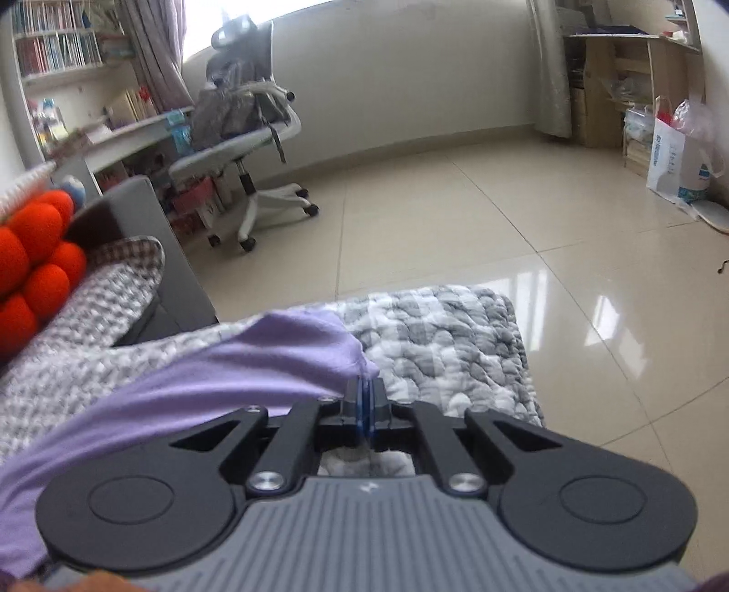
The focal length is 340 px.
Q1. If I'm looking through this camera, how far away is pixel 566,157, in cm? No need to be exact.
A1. 143 cm

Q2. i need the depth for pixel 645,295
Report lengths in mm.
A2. 625 mm

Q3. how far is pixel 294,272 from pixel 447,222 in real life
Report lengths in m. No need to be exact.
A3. 0.56 m

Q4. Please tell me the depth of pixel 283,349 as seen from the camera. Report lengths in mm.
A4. 172 mm

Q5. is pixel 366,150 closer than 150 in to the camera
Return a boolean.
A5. true

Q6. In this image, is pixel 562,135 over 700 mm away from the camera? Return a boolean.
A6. true

